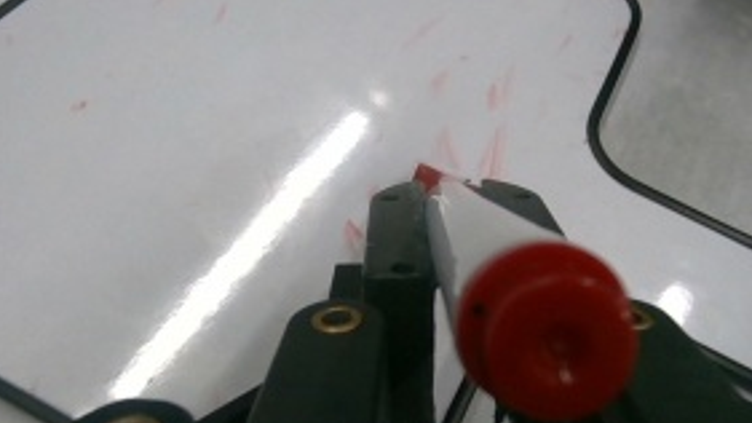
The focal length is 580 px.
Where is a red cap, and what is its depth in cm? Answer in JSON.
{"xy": [544, 319], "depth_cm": 5.7}
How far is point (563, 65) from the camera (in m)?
0.180
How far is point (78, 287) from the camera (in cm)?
12.7
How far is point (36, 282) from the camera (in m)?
0.126
